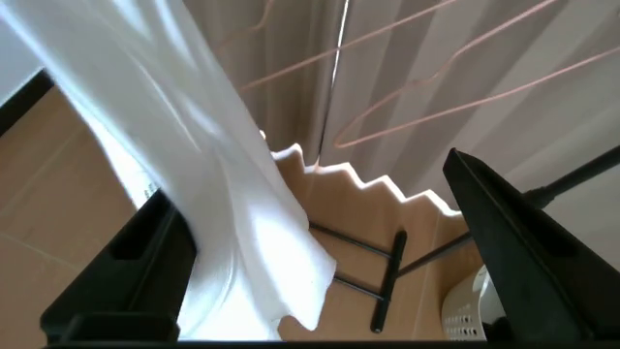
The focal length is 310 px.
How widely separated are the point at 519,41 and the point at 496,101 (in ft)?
0.568

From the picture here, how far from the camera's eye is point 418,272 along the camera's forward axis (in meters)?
1.246

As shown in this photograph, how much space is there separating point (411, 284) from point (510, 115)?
70.3cm

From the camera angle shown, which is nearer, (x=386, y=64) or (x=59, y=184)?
(x=386, y=64)

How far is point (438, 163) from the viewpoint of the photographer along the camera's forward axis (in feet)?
3.568

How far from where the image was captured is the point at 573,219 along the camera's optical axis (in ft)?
3.598

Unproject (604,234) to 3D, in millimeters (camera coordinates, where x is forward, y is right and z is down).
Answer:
(1108, 1050, 210)

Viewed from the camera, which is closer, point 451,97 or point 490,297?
point 451,97

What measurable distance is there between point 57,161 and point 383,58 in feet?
4.662

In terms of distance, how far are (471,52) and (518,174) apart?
0.484 metres

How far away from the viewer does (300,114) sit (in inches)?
47.90

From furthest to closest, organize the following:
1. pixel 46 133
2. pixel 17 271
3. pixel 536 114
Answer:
pixel 46 133, pixel 17 271, pixel 536 114

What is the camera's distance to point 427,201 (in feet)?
4.548

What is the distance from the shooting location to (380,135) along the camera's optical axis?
108.9cm

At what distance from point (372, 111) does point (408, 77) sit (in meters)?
0.216

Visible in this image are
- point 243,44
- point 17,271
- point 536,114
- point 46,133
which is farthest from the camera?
point 46,133

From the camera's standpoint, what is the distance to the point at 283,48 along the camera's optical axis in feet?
3.068

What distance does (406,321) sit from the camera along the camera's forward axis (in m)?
1.163

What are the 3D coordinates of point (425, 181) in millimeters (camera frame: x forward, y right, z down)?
(1235, 463, 27)

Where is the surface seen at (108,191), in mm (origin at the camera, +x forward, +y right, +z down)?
(1327, -840, 70)

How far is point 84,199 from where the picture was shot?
4.283ft

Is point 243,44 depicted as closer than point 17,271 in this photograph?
Yes

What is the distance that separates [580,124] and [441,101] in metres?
0.333
